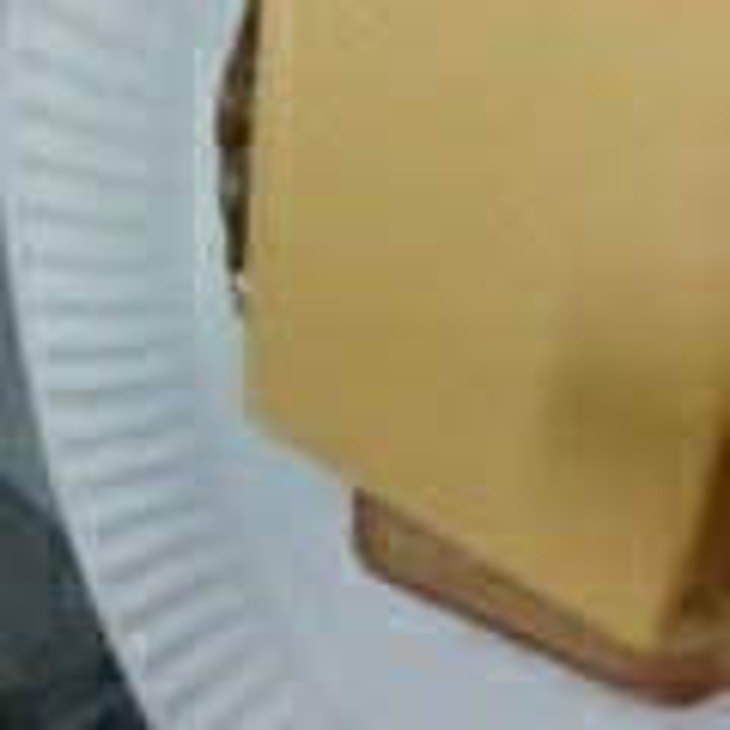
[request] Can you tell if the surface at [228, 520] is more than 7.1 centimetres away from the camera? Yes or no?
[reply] Yes
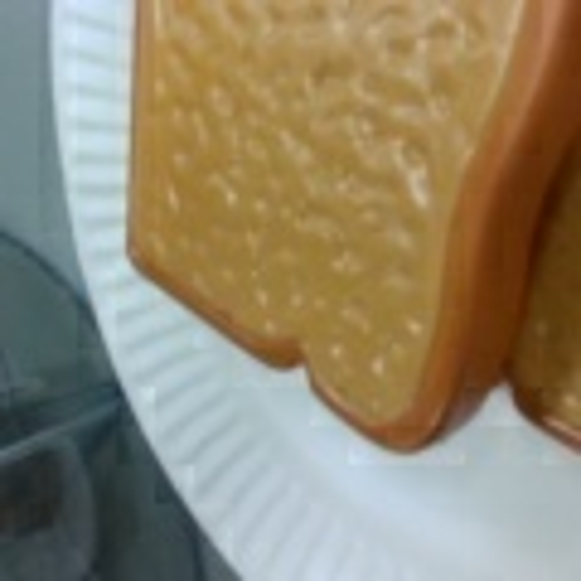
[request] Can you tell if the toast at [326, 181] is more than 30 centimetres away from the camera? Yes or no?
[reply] No
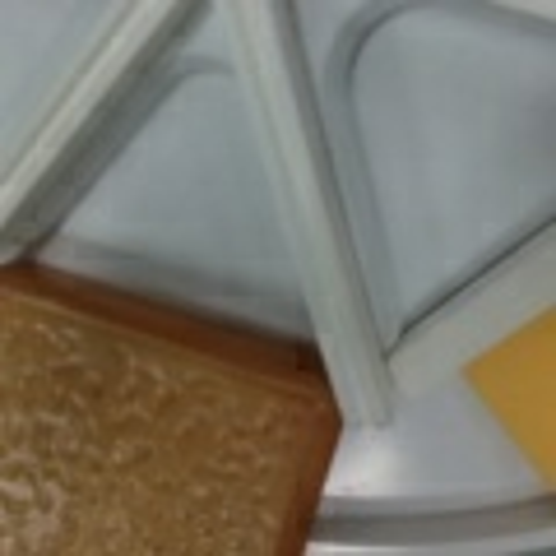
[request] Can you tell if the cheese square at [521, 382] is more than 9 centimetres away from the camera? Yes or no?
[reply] Yes
